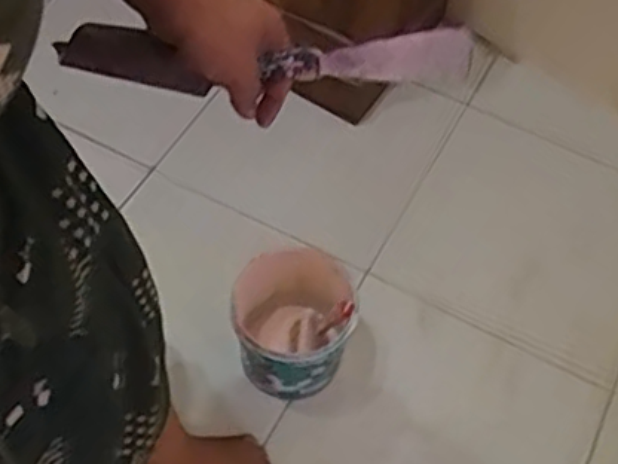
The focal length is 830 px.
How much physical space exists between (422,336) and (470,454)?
0.577ft

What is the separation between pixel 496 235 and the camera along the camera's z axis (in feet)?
4.292

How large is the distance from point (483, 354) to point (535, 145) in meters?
0.381

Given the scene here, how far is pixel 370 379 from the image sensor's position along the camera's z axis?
1.150m

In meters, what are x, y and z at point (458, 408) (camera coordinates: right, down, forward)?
(0.205, 0.241, 1.134)

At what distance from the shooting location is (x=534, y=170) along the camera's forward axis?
133.9 cm

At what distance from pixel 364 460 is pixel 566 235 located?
495mm

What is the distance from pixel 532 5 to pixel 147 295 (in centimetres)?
86.7

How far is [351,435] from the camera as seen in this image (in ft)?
3.634

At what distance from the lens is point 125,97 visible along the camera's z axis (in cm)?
128.1

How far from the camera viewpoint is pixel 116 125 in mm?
1292

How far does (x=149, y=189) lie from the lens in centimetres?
125.9

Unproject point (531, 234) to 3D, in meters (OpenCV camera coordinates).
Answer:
(0.353, 0.004, 1.315)

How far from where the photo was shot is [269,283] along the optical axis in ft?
3.722

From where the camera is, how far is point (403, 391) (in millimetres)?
1145

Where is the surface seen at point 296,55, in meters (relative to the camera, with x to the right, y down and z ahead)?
(-0.008, -0.119, 0.560)

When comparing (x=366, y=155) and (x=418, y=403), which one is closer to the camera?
(x=418, y=403)

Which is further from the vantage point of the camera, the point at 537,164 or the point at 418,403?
the point at 537,164

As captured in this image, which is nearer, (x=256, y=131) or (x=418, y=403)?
(x=418, y=403)

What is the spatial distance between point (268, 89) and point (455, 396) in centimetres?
68.3

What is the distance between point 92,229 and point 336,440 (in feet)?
1.893
